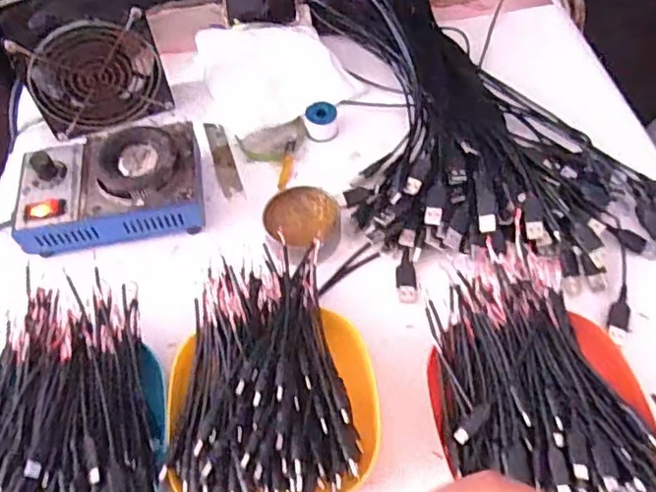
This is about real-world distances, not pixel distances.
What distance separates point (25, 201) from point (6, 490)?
232mm

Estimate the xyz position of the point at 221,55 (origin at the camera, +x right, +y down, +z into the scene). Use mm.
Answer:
(-110, -196, 604)

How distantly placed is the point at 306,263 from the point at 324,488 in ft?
0.515

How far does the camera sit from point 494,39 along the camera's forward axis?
62.0 centimetres

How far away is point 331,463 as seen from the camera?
1.202 ft

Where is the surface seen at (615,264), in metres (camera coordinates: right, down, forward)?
(0.223, 0.014, 0.454)

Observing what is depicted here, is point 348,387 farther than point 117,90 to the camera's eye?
No

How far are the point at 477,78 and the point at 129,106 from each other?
1.116 feet

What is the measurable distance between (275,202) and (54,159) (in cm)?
19.0

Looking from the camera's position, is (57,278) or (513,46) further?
(513,46)

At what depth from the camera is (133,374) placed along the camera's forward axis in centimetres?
40.4

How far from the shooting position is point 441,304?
0.413 metres

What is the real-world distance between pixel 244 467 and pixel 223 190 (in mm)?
260

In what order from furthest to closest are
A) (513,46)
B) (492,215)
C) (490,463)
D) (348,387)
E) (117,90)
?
1. (513,46)
2. (117,90)
3. (492,215)
4. (348,387)
5. (490,463)

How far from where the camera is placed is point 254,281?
1.377 ft

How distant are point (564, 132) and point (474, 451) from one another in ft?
1.017

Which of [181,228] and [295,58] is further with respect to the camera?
[295,58]

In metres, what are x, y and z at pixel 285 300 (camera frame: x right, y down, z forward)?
(-0.030, 0.039, 0.414)

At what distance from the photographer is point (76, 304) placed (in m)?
0.425

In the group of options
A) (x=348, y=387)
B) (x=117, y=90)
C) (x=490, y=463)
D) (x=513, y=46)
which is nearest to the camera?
(x=490, y=463)

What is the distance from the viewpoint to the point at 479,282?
1.358ft

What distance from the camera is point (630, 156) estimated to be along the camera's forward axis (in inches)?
20.90

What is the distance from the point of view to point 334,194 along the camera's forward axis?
520 mm
